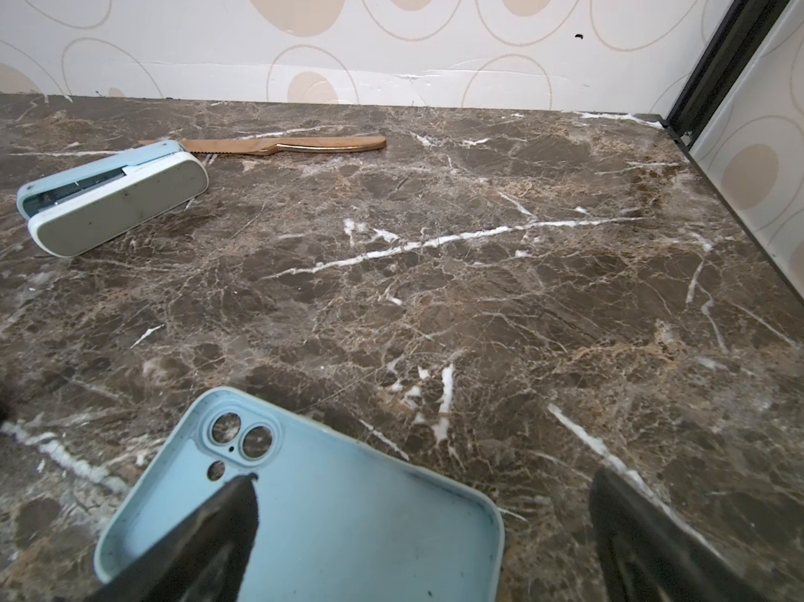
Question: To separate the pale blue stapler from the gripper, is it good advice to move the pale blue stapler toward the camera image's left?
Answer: yes

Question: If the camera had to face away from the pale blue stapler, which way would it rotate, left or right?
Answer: right

